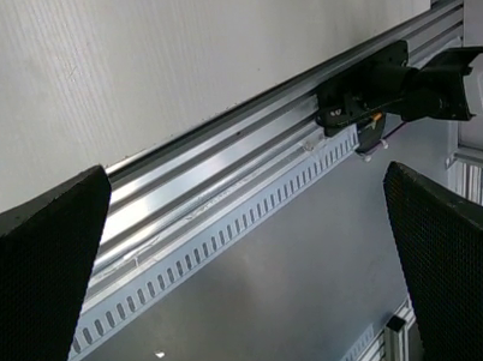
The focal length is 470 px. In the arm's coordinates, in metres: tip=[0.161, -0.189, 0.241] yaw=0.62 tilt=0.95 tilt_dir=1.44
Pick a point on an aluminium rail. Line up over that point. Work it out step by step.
Aluminium rail: pixel (258, 164)
Spot straight below the gripper: (6, 81)
Error right in the image: about 0.245 m
Error up in the image: about -0.125 m
Image right, in the arm's axes = (cos(yaw), sin(yaw)) = (cos(0.62), sin(0.62)) = (0.814, 0.581)
Image up, in the arm's axes = (-sin(yaw), cos(yaw)) = (-0.581, 0.814)
Move = error right * image right + error up * image up = 0.245 * (0.814, 0.581) + (-0.125) * (-0.581, 0.814) = (0.272, 0.041) m
Goal = tip + move = (0.161, -0.189) + (0.272, 0.041) = (0.433, -0.148) m
Distance to move = sqrt(0.272^2 + 0.041^2) = 0.275 m
Lined up before moving (within 0.02 m)? 0.275 >= 0.02, so no
